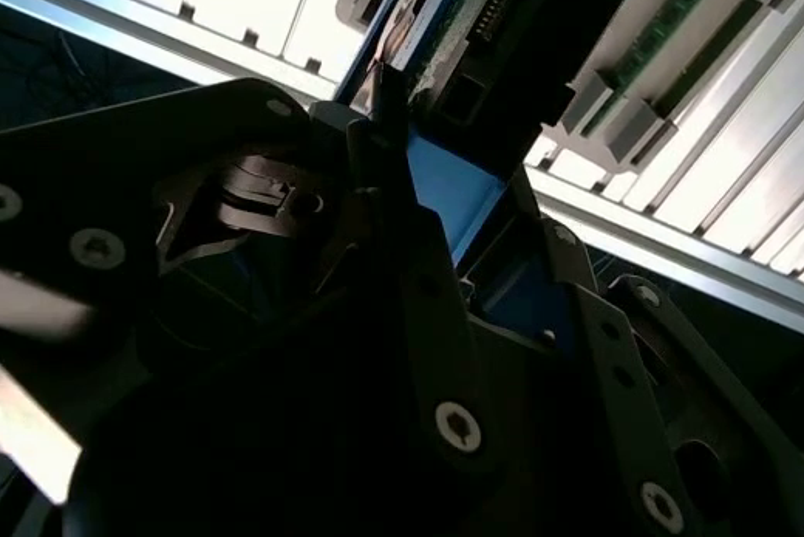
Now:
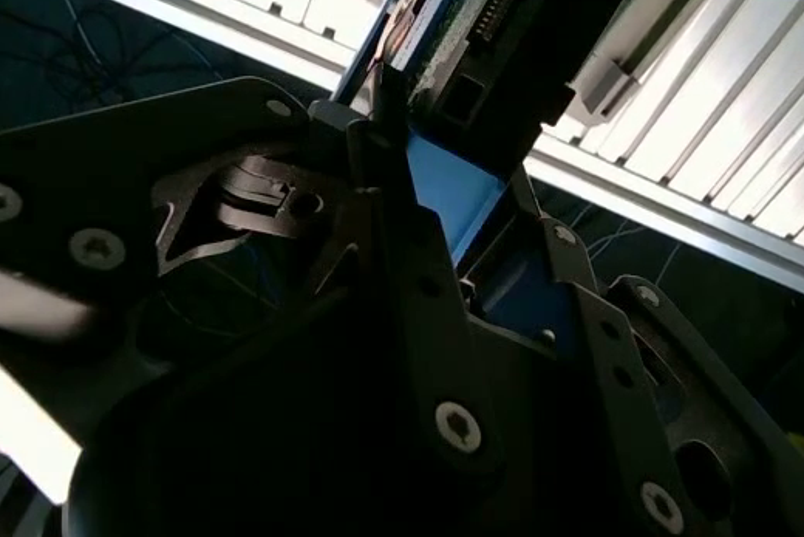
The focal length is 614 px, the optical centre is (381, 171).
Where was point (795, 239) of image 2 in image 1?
out of view
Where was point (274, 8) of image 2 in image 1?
[249, 37]
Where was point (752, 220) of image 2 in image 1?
[797, 275]
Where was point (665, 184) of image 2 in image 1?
[699, 236]
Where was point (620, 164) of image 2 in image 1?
[649, 214]
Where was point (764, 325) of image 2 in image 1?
[775, 344]
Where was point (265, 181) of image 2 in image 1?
moved
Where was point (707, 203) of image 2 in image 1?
[746, 257]
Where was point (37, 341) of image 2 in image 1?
on the gripper
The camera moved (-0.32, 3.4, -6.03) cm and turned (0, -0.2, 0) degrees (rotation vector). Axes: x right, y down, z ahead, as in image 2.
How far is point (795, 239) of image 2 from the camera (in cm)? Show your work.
Same point in image 1: out of view, so can't triangulate
Estimated depth ≈ 48.8 cm
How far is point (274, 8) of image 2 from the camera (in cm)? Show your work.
Same point in image 1: (249, 37)
Lens distortion: small
With the camera's turn undone = (249, 37) rotated by (0, 0.2, 0) degrees = (251, 37)
Parallax in y = 37 − 8 = 29 px
Pixels from centre = 37 − 171 = -134 px
Depth = (focal length × move down − pixels from centre × move ahead) ÷ parallax = (614 × 3.4 − (-134) × (-6.03)) ÷ 29 = (2087.6 − 808.02) ÷ 29 = 1279.58 ÷ 29 = 44.1 cm
